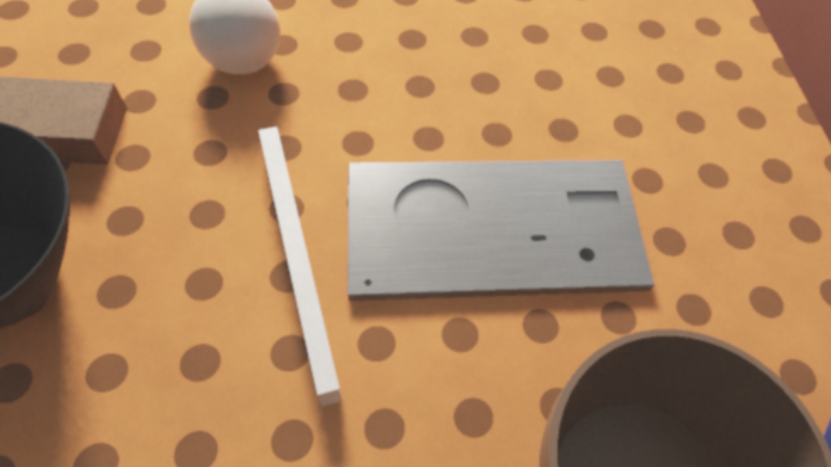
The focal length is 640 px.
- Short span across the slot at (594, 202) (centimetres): 1.8 cm
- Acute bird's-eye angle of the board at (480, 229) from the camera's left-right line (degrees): 3 degrees
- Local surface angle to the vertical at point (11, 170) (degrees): 26 degrees
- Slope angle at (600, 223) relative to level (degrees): 0 degrees
